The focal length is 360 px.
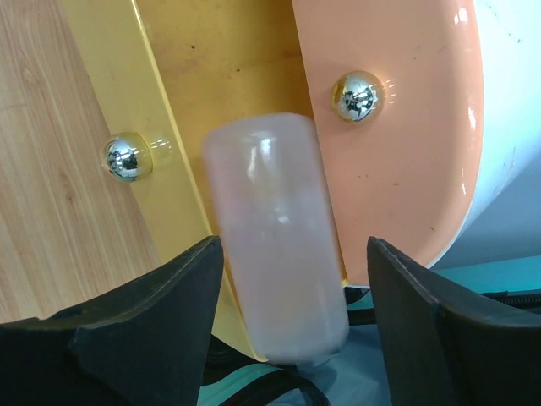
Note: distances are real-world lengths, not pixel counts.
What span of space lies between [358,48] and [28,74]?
0.754ft

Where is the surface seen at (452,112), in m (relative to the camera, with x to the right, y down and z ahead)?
(0.074, -0.036, 0.141)

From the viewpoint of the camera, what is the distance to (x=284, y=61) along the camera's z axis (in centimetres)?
26.1

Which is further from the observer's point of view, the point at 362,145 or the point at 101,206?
the point at 101,206

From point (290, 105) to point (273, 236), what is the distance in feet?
0.446

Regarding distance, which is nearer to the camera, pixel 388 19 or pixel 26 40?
pixel 388 19

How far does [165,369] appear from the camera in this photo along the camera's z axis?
3.44 inches

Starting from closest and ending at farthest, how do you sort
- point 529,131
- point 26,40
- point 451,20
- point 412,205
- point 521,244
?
point 451,20 → point 412,205 → point 529,131 → point 26,40 → point 521,244

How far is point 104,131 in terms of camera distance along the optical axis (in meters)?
0.289

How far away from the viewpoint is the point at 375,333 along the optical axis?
0.334 m

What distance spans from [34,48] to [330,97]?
0.222 metres

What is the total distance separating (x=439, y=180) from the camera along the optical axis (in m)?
0.152

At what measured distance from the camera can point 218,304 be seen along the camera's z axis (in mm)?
185

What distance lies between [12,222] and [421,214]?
265 mm

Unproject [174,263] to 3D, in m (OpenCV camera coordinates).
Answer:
(-0.029, 0.018, 0.111)

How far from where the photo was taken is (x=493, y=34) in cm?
13.5

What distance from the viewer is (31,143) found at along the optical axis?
262 mm

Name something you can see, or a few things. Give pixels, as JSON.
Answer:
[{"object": "frosted clear bottle", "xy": [276, 237]}]
